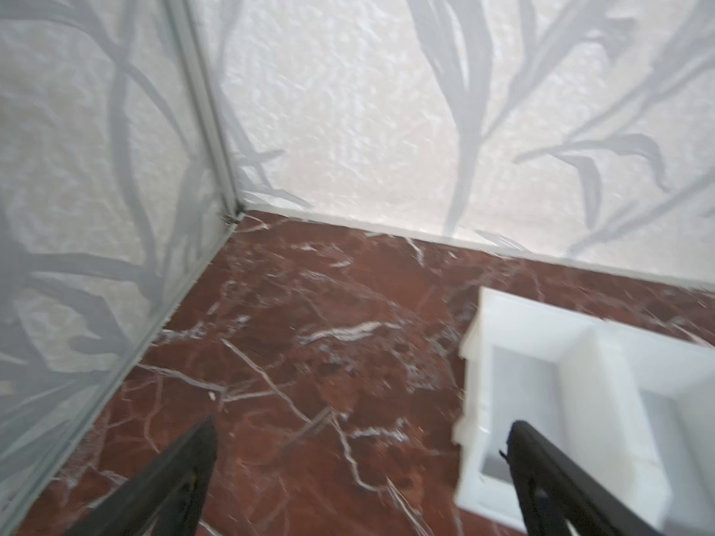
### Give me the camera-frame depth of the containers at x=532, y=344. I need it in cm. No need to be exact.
Around 34 cm.

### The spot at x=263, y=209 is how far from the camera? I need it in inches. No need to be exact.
Around 22 in.

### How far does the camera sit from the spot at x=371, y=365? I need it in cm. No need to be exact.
Around 35 cm.

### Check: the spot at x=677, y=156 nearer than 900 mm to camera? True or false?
True.

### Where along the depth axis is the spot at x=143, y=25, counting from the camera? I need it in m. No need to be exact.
Around 0.34 m.

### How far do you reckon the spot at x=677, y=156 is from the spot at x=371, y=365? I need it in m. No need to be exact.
Around 0.47 m.

